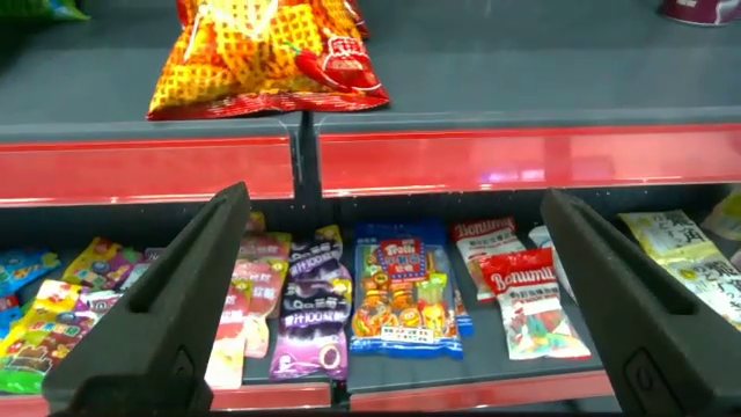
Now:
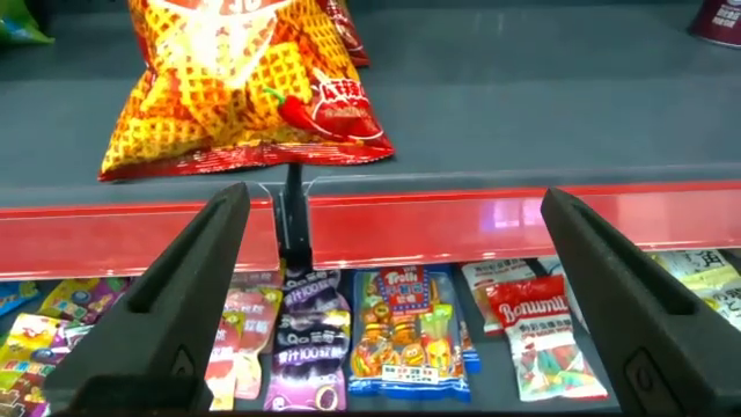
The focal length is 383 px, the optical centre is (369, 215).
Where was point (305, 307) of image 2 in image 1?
[309, 276]
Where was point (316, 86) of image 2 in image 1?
[326, 41]
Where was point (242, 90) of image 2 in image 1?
[266, 43]
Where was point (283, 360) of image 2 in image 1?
[289, 323]
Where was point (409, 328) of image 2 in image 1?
[406, 294]
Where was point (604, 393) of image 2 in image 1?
[588, 353]
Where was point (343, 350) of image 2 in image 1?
[345, 314]
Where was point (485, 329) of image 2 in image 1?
[478, 297]
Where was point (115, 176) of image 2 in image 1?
[160, 116]
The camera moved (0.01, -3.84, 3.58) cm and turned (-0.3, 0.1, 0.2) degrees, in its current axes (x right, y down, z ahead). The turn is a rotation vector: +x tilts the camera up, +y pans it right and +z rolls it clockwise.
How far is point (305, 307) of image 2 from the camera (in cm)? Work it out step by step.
Match in image 1: (309, 276)
Lens distortion: small
Without the rotation = (309, 276) rotated by (0.3, -0.1, -0.2) degrees = (309, 274)
Shift in y = 274 - 307 = -33 px
Pixels from centre = 274 - 215 = 59 px
Depth = (focal length × move down - pixels from centre × move ahead) / shift = (383 × (-3.84) - 59 × 3.58) / (-33) = (-1470.72 - 211.22) / (-33) = -1681.94 / (-33) = 51.0 cm
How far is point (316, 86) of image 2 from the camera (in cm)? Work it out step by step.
Match in image 1: (326, 41)
Lens distortion: small
Without the rotation = (326, 41) rotated by (0.3, -0.1, -0.2) degrees = (325, 39)
Shift in y = 39 - 86 = -47 px
Pixels from centre = 39 - 215 = -176 px
Depth = (focal length × move down - pixels from centre × move ahead) / shift = (383 × (-3.84) - (-176) × 3.58) / (-47) = (-1470.72 - (-630.08)) / (-47) = -840.64 / (-47) = 17.9 cm
